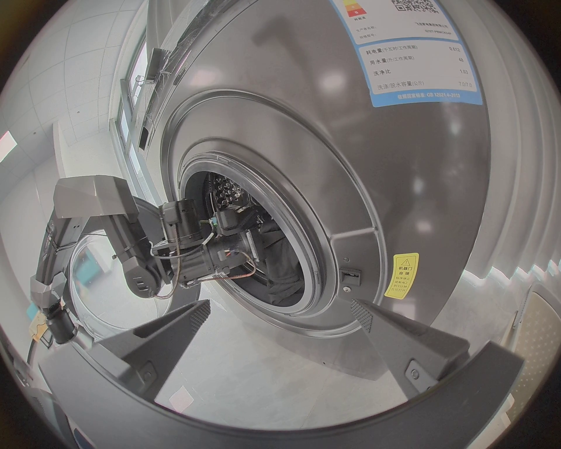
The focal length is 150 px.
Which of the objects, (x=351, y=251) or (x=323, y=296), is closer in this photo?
(x=351, y=251)

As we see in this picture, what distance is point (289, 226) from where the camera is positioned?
0.482 ft

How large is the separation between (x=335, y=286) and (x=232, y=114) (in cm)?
19.9

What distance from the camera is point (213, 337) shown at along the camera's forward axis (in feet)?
1.82

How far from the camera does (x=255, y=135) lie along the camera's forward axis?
0.12m

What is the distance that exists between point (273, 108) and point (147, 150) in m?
0.37

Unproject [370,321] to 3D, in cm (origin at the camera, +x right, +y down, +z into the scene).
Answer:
(5.2, 5.7, 7.0)

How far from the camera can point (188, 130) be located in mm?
156

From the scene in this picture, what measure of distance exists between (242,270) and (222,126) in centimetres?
34.5

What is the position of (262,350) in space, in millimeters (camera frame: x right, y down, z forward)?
(-68, 477, 471)

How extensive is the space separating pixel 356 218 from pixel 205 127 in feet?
0.58

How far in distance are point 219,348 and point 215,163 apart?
2.326 ft

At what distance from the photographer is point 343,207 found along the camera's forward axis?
0.349 ft

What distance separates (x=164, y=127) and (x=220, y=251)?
0.22 m

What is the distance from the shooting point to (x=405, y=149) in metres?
0.06

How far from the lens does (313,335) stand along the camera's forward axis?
0.846 feet

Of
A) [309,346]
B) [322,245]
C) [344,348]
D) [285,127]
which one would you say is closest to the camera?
[285,127]

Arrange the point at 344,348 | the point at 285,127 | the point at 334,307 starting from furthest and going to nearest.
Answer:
the point at 344,348 → the point at 334,307 → the point at 285,127

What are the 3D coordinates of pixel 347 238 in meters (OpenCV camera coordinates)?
(0.055, 0.011, 0.118)

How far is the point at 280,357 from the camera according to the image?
43.2 centimetres

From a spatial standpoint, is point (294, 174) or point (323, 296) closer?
point (294, 174)

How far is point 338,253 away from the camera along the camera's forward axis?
13.2 centimetres

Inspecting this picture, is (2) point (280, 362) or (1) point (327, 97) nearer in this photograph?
(1) point (327, 97)
